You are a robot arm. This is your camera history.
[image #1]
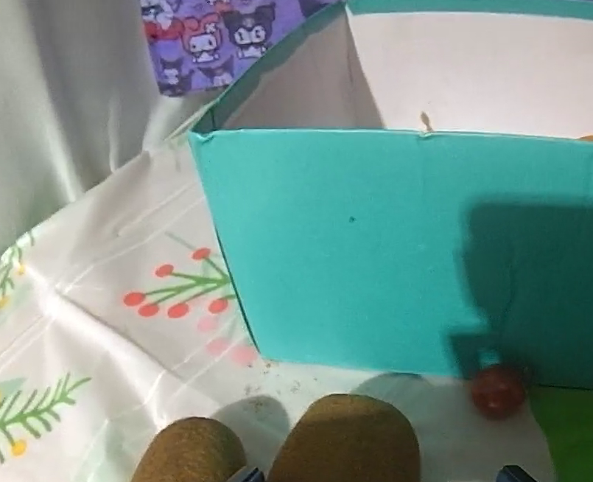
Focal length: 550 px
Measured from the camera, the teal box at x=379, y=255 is 18 centimetres away.
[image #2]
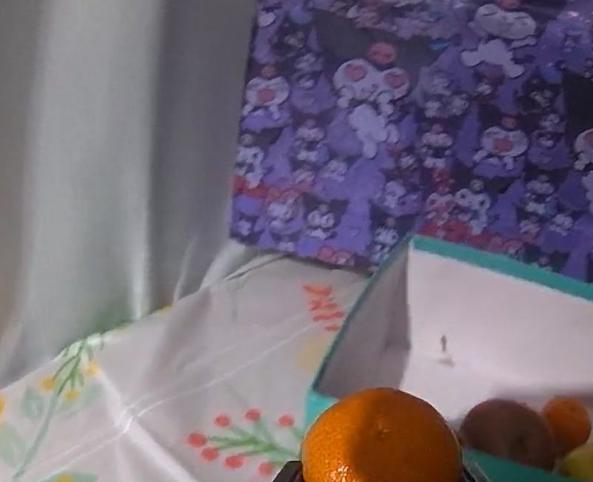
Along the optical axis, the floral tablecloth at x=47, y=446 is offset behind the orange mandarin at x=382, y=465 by 22 centimetres.
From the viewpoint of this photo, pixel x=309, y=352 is 45 centimetres away.
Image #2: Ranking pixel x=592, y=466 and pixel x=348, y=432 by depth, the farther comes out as pixel x=592, y=466.
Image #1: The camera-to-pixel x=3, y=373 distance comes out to 27 centimetres.
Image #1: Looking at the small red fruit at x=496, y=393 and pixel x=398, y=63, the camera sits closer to the small red fruit at x=496, y=393.
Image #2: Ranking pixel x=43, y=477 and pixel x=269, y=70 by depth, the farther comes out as pixel x=269, y=70.
